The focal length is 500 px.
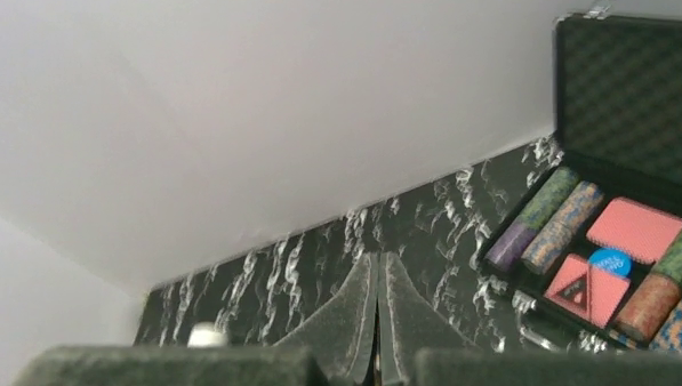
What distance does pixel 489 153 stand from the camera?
83.2 cm

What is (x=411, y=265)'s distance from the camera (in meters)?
0.769

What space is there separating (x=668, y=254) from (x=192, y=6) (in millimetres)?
666

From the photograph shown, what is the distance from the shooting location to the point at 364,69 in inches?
28.85

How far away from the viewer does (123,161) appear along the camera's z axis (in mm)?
864

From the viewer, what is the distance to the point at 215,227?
0.976m

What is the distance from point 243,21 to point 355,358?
0.679 m

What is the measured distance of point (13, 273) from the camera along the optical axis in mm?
925

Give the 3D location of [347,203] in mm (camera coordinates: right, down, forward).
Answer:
(15, 20, 924)

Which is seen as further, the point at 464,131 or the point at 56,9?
the point at 464,131

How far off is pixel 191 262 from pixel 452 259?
574 millimetres

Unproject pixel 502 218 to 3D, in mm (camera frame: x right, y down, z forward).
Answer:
(246, 39, 734)

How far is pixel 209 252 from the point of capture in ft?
3.381

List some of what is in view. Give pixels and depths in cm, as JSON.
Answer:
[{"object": "pink rectangular pack", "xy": [634, 227], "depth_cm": 58.6}]

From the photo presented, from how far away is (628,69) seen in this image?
1.812ft

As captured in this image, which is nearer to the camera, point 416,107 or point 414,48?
point 414,48

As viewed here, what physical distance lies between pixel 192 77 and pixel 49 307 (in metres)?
0.545
